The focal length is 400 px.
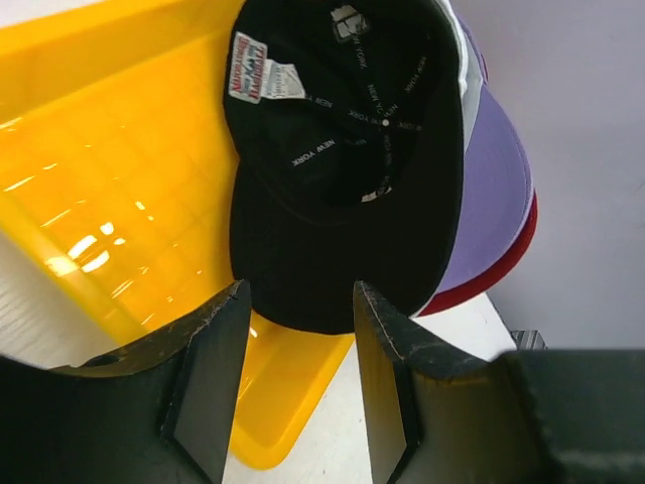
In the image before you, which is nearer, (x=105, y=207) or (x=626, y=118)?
(x=105, y=207)

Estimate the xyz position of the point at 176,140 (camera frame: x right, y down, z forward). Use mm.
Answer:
(-98, -75, 280)

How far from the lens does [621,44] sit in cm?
35.1

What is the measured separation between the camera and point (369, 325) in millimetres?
105

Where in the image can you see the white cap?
(464,72)

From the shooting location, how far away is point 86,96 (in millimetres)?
246

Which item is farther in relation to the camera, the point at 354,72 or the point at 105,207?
the point at 354,72

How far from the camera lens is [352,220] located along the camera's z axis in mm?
259

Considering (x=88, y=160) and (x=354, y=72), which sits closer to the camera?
(x=88, y=160)

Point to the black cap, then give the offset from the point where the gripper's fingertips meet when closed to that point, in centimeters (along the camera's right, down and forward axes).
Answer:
(342, 151), offset (2.7, -9.1, 16.5)

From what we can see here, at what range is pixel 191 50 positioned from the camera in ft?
0.993

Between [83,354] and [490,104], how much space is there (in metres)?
0.306

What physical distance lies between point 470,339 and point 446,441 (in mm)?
470

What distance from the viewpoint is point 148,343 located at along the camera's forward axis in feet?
0.284

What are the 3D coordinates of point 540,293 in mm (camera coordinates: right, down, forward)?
(314, 67, 546)

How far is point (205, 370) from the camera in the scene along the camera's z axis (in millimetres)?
94

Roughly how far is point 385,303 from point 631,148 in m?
0.418

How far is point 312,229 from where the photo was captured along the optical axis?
0.273 meters

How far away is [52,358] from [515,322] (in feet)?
1.940
